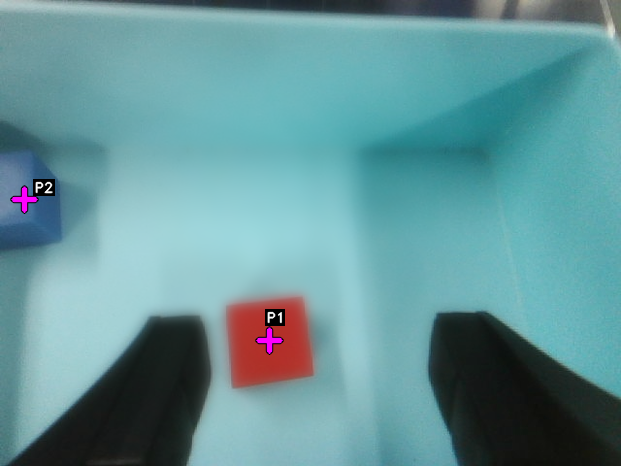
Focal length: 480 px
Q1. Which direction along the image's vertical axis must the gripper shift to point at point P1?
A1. down

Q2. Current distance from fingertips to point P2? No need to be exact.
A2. 17 cm

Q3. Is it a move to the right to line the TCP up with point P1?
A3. no

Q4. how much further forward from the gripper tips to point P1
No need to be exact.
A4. 7 cm

